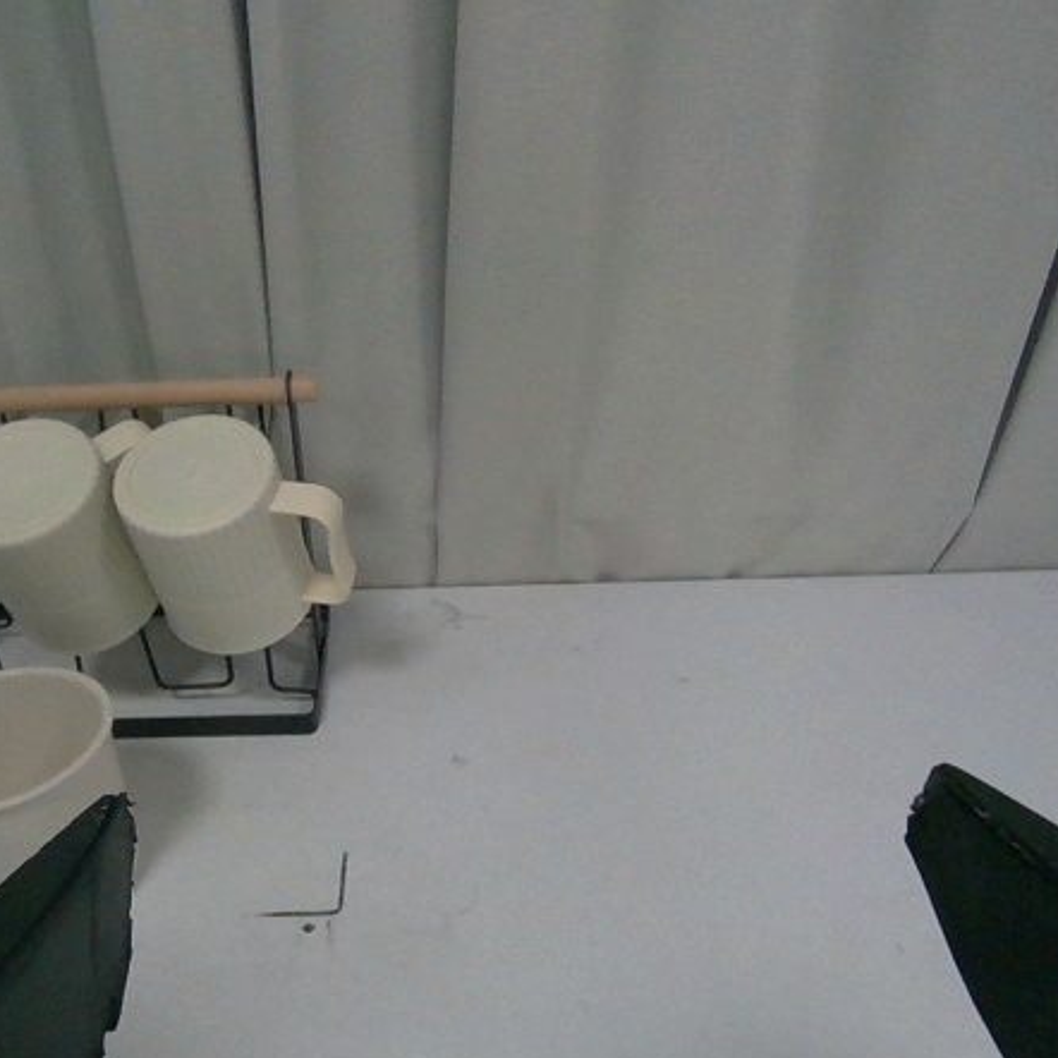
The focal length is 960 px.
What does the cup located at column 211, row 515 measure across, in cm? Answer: 8.9 cm.
